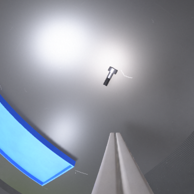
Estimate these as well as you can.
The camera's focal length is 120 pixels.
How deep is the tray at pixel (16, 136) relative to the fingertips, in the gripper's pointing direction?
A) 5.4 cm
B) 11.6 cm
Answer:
A
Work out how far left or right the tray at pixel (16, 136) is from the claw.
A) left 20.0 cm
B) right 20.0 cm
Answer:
A
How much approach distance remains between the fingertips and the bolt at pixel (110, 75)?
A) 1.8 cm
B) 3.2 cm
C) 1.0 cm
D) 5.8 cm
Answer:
B
